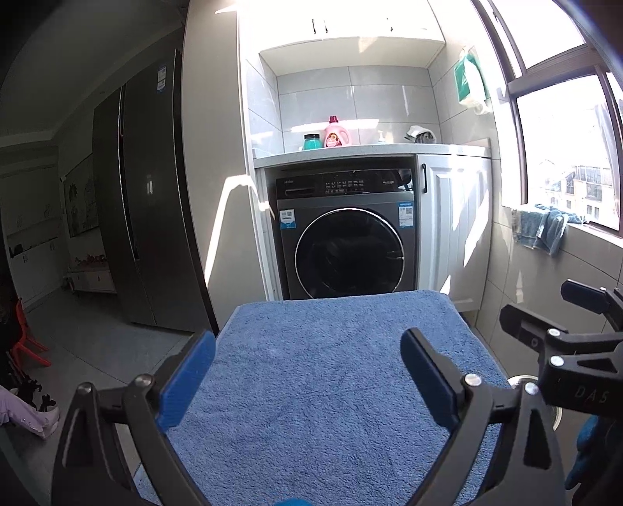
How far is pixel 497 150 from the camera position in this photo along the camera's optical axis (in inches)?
28.88

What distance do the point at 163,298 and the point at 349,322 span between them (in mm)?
1245

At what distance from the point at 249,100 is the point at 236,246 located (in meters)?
0.688

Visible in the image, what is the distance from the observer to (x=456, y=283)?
3.375 feet

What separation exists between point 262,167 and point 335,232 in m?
0.439

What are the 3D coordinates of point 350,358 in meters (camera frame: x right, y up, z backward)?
(0.080, -0.184, -0.429)

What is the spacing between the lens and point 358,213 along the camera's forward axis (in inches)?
37.27

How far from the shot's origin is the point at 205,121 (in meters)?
0.857

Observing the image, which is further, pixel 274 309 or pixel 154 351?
pixel 154 351

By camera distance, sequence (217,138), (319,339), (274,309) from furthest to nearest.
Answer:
1. (217,138)
2. (274,309)
3. (319,339)

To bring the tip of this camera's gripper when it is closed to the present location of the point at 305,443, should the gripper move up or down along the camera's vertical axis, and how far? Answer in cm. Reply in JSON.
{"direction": "down", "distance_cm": 21.5}

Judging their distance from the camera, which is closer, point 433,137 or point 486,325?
point 486,325

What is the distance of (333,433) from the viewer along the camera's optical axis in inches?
10.70

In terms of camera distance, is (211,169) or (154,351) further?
(154,351)

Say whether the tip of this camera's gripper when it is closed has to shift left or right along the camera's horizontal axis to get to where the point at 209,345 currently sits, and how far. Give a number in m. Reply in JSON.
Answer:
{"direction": "left", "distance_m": 0.050}

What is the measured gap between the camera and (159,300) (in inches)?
51.06

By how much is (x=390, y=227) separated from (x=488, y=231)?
53.7 centimetres

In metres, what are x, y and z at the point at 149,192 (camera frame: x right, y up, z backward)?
(-0.877, 0.387, -1.068)

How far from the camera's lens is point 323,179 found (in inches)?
37.46

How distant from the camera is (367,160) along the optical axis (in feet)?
3.059

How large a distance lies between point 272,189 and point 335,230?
337 millimetres

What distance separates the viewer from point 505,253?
31.91 inches

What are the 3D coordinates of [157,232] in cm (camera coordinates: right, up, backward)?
(-84.4, 16.5, -113.7)

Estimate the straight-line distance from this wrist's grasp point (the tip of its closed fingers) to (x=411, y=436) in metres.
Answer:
0.271

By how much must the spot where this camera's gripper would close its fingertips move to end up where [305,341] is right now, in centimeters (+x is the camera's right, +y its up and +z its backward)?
(-0.7, -13.5, -36.6)

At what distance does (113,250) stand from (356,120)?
6.239ft

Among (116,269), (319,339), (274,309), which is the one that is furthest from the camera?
(116,269)
